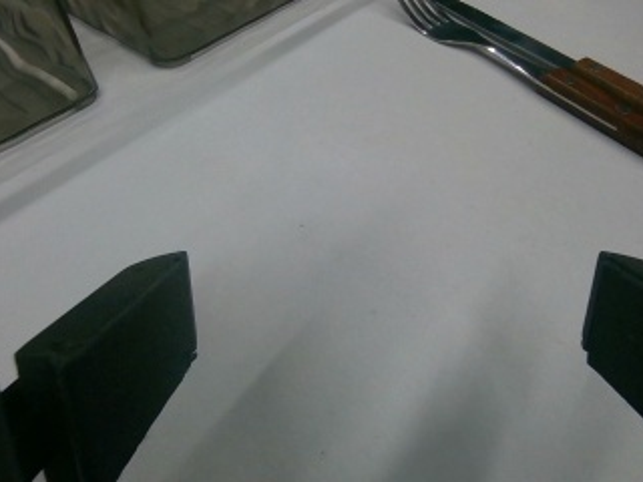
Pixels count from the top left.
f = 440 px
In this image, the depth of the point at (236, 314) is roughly 13.4 cm.
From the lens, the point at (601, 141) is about 18.4 cm away.
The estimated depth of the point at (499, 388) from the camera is 12.2 cm.
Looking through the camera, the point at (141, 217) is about 15.5 cm away.
